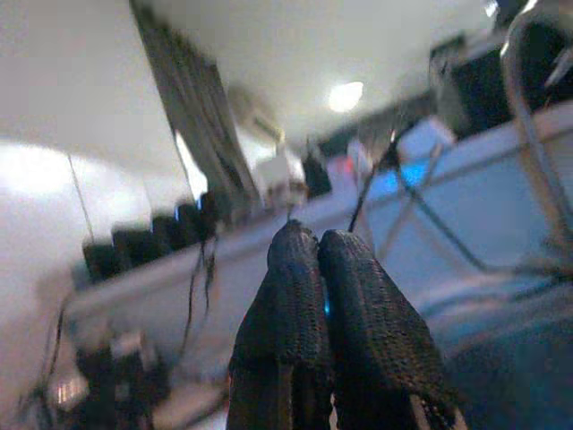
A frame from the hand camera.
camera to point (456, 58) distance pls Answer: About 63.6 centimetres from the camera.
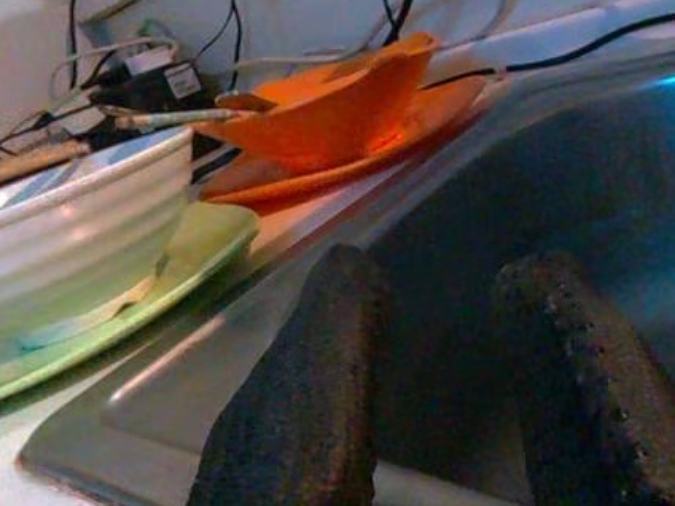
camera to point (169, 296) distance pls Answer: About 26.3 centimetres from the camera.
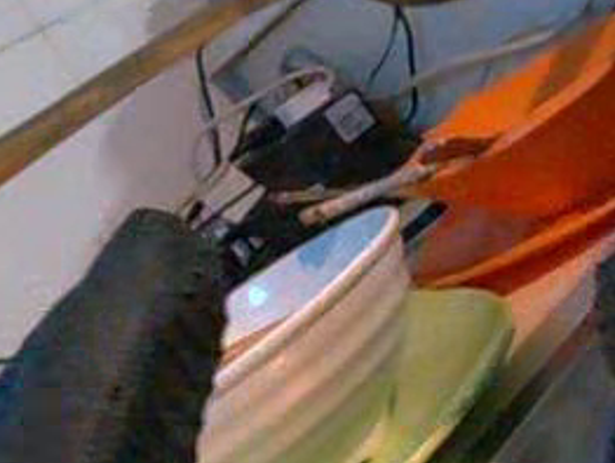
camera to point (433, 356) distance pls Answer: About 37.4 centimetres from the camera.
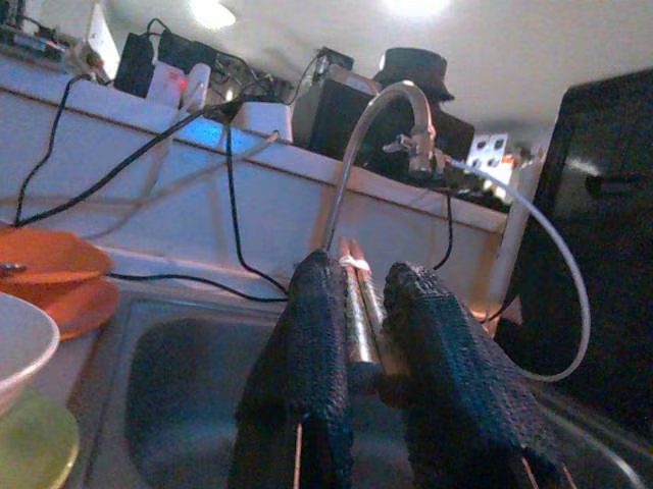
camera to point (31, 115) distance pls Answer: About 46.6 centimetres from the camera.
